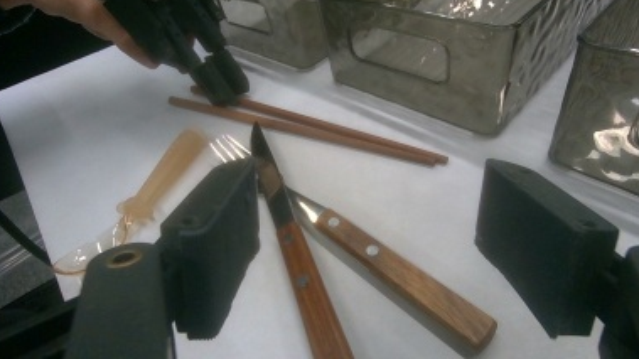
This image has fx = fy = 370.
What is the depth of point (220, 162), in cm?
26.8
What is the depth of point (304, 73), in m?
0.342
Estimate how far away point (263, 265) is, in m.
0.197
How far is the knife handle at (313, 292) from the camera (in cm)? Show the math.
Physical size ≈ 1.3 cm
Edges: (297, 299), (324, 289)
Size in pixels = √((324 − 297)² + (299 − 289)²) = 29 px
Distance from the camera = focal length × physical size / size in pixels = 370 × 1.3 / 29 = 16.6 cm
